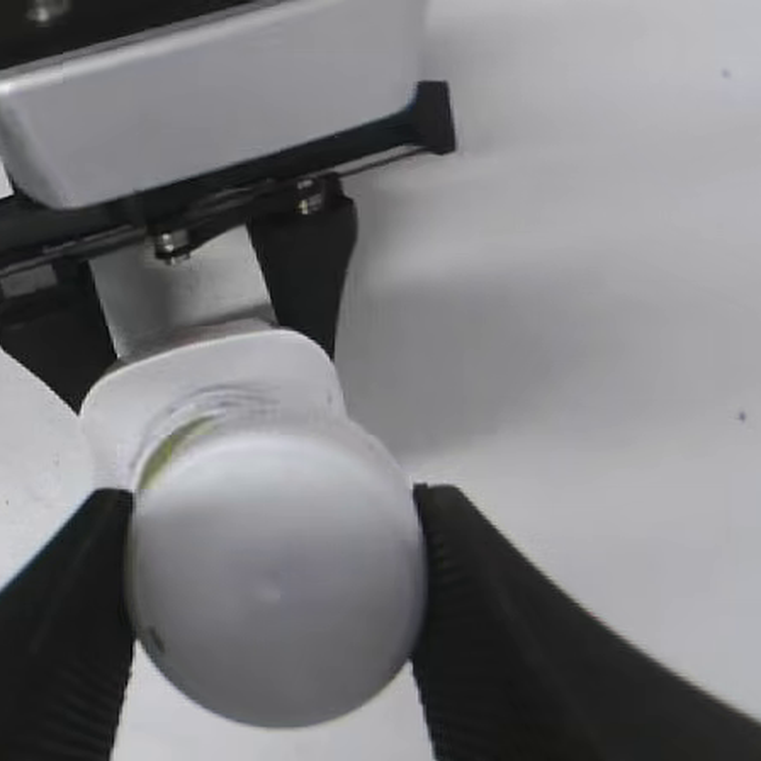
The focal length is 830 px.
range to the smooth round white plastic cap @ (277, 569) - 11 cm.
width of the smooth round white plastic cap @ (277, 569) in scene - 4 cm.
